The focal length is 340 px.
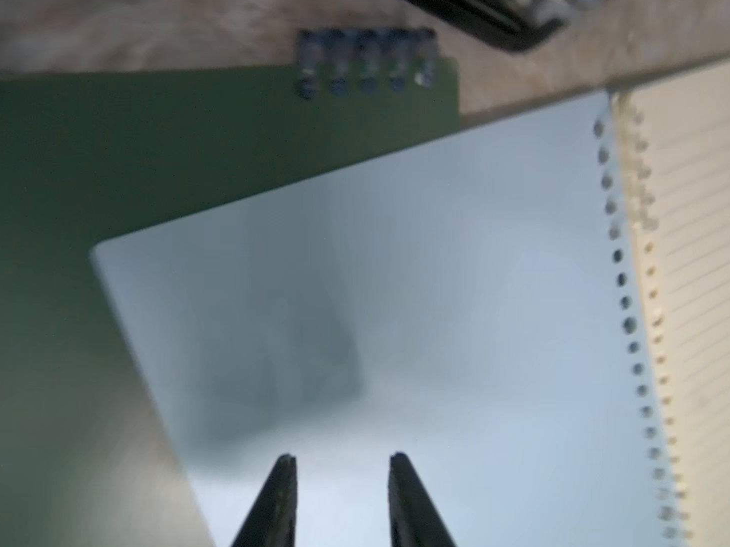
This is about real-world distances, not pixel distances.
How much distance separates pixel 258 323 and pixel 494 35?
0.371ft

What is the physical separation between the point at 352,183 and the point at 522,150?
6.5 cm

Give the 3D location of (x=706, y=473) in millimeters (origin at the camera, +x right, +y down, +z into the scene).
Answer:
(159, 88, 168)

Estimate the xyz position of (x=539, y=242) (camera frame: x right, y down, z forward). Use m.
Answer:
(0.065, -0.011, 0.132)

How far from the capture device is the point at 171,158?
9.1 centimetres

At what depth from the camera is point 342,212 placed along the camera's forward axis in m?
0.11

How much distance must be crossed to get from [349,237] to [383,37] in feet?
0.19

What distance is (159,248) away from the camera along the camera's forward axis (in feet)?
0.31

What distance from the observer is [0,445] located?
8.5 centimetres

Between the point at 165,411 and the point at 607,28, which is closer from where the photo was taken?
the point at 165,411

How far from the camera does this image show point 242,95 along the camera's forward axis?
95mm

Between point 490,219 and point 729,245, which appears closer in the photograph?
point 490,219

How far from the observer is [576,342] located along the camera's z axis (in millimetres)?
140

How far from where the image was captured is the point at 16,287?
0.08 meters

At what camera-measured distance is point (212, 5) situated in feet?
0.31

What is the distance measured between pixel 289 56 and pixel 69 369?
0.11m

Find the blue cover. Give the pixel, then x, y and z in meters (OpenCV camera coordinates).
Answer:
(439, 307), at (0.026, 0.011, 0.122)

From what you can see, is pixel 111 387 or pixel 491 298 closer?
pixel 111 387
